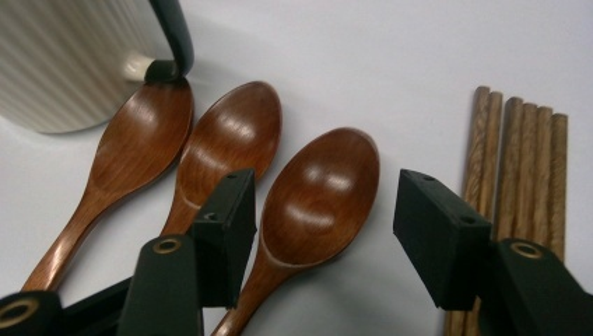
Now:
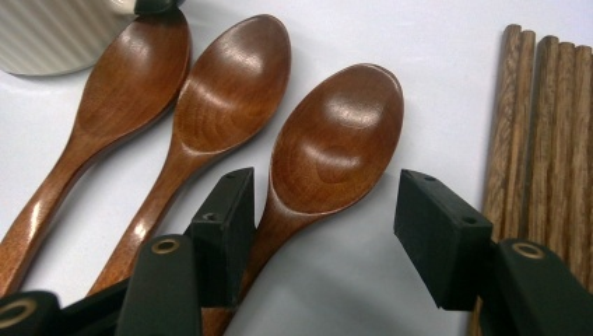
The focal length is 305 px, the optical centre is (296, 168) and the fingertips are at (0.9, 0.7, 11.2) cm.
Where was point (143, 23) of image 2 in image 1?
[151, 86]
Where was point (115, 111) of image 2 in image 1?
[124, 166]
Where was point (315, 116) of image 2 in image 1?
[302, 173]
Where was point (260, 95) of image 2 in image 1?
[254, 154]
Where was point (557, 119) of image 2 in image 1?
[521, 176]
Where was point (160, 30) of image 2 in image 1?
[166, 92]
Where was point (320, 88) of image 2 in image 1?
[307, 149]
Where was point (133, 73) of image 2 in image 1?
[141, 131]
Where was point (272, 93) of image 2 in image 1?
[264, 152]
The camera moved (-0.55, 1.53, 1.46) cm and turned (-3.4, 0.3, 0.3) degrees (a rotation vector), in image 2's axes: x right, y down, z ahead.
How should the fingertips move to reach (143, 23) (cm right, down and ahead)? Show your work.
Match in image 1: (151, 86)
Lens distortion: small
With the camera's turn undone = (151, 86) rotated by (3.4, -0.3, -0.3) degrees = (146, 67)
Parallax in y = 67 - 23 = 44 px
Pixels from centre = 67 - 168 = -101 px
Depth = (focal length * move down - pixels from centre * move ahead) / parallax = (305 * 1.53 - (-101) * 1.46) / 44 = (466.65 - (-147.46)) / 44 = 614.11 / 44 = 14.0 cm
Right of the camera = (x - centre x) * depth / focal length = (143 - 296) * 14.0 / 305 = -7.0 cm
Down from the camera = (y - centre y) * depth / focal length = (23 - 168) * 14.0 / 305 = -6.7 cm
Offset = (right, down, depth) - fingertips = (-7.0, -6.7, 14.0) - (0.9, 0.7, 11.2) = (-7.9, -7.4, 2.8) cm
Would closing now pinch that exact spot? no
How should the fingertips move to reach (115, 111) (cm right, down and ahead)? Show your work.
Match in image 1: (124, 166)
Lens distortion: small
With the camera's turn undone = (124, 166) rotated by (3.4, -0.3, -0.3) degrees = (121, 149)
Parallax in y = 149 - 111 = 38 px
Pixels from centre = 149 - 168 = -19 px
Depth = (focal length * move down - pixels from centre * move ahead) / parallax = (305 * 1.53 - (-19) * 1.46) / 38 = (466.65 - (-27.74)) / 38 = 494.39 / 38 = 13.0 cm
Right of the camera = (x - centre x) * depth / focal length = (115 - 296) * 13.0 / 305 = -7.7 cm
Down from the camera = (y - centre y) * depth / focal length = (111 - 168) * 13.0 / 305 = -2.4 cm
Offset = (right, down, depth) - fingertips = (-7.7, -2.4, 13.0) - (0.9, 0.7, 11.2) = (-8.6, -3.1, 1.8) cm
Would closing now pinch that exact spot? no
